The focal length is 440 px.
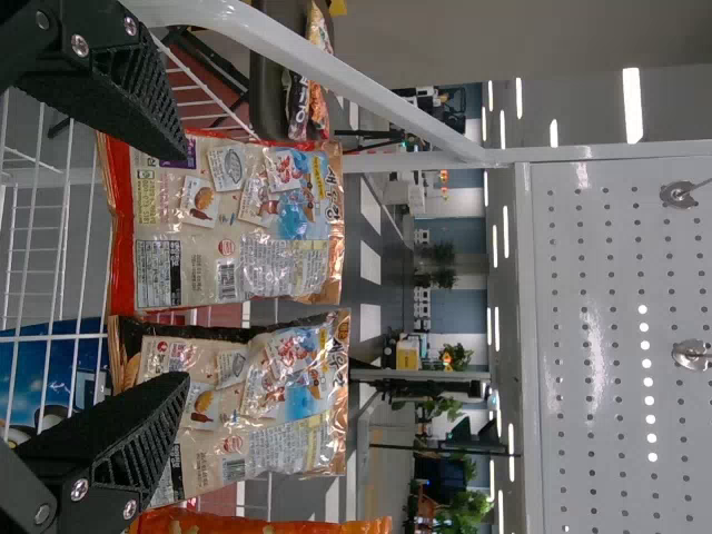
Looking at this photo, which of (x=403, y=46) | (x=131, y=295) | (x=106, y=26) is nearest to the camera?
(x=106, y=26)

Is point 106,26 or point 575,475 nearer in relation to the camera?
point 106,26

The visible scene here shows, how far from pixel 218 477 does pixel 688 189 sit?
1.592 feet

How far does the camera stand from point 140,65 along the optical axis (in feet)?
0.410

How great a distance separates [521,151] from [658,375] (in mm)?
236

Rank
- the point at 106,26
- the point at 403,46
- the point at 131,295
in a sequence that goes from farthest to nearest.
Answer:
1. the point at 403,46
2. the point at 131,295
3. the point at 106,26

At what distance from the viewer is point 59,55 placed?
0.098 m

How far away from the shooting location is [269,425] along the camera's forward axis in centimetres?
37.9

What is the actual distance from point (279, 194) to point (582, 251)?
28.3cm

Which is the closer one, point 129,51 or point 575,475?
point 129,51

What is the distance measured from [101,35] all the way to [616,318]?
0.416 metres

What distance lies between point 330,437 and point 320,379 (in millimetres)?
56

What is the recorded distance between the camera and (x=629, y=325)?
1.256ft

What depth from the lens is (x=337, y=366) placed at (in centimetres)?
42.0

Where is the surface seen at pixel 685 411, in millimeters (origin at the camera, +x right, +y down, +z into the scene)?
(271, 123, 362)

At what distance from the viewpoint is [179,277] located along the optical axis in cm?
36.8

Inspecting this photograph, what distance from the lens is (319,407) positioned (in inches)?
15.87

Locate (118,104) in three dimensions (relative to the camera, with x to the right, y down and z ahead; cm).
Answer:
(-6.7, -4.4, 12.0)

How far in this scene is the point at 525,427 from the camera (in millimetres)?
392

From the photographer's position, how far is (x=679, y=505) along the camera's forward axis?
0.353m

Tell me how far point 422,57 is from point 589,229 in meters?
1.973

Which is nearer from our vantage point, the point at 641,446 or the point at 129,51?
the point at 129,51

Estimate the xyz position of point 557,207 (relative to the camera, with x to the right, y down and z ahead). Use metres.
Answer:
(0.187, -0.054, 0.414)
